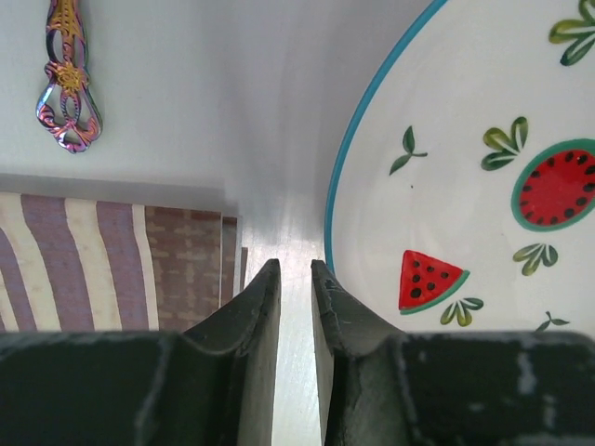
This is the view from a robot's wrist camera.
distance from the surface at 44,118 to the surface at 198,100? 5.3 centimetres.
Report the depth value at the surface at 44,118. 12.4 centimetres.
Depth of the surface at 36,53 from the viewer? 11.6 centimetres.
